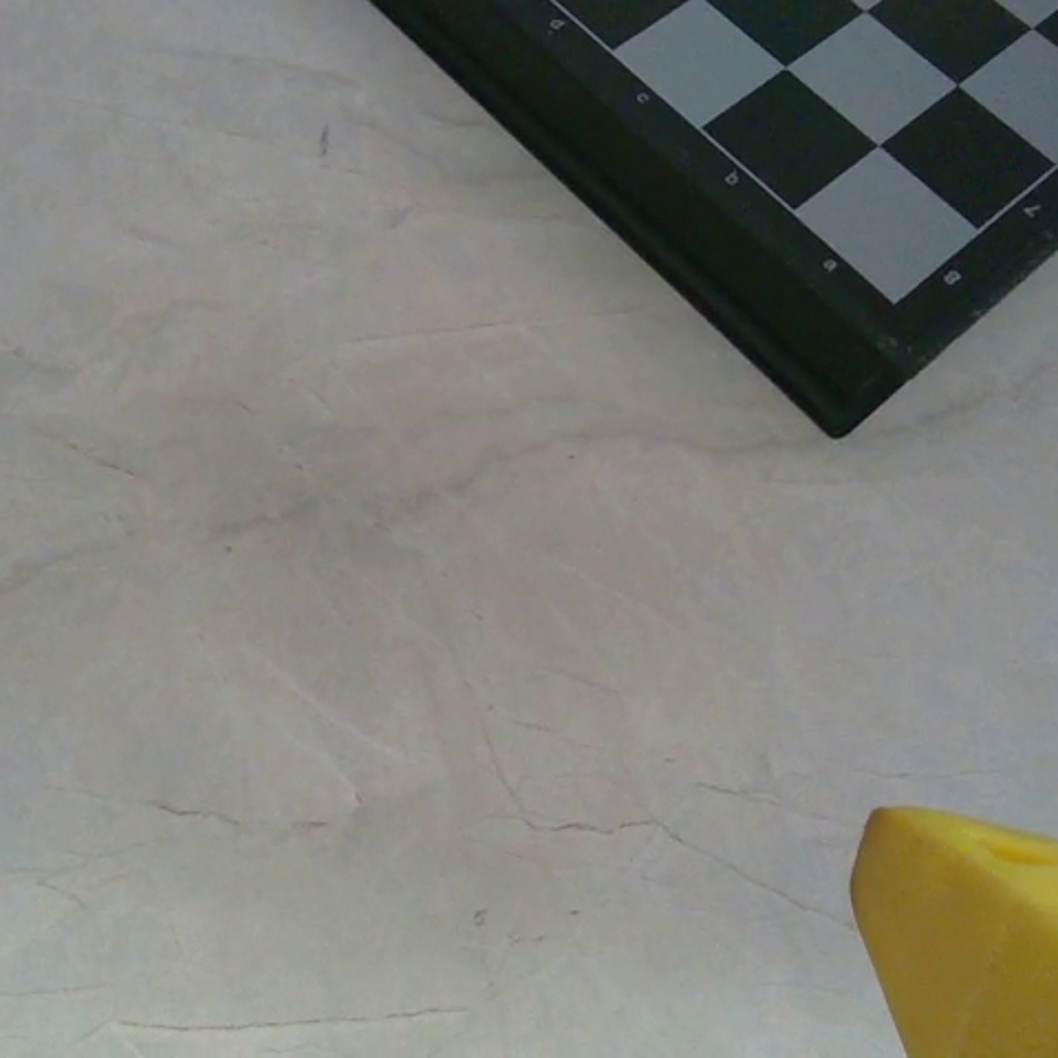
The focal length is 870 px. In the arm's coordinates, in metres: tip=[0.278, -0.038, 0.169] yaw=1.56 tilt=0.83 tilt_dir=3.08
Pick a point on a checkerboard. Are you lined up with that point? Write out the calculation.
Checkerboard: at (845, 170)
Where the gripper would land if lowered vertically: (383, 866)
Offset right in the picture: about 0.139 m
Offset up in the picture: about 0.198 m
Picture right, in the arm's axes = (cos(yaw), sin(yaw)) = (cos(1.56), sin(1.56)) = (0.011, 1.000)
Picture up, in the arm's axes = (-sin(yaw), cos(yaw)) = (-1.000, 0.011)
Move = offset right * picture right + offset up * picture up = 0.139 * (0.011, 1.000) + 0.198 * (-1.000, 0.011) = (-0.196, 0.141) m
New position = tip + move = (0.278, -0.038) + (-0.196, 0.141) = (0.082, 0.103) m
Distance to move = sqrt((-0.196)^2 + 0.141^2) = 0.241 m
Lined up (within 0.02 m)? 0.241 >= 0.02, so no
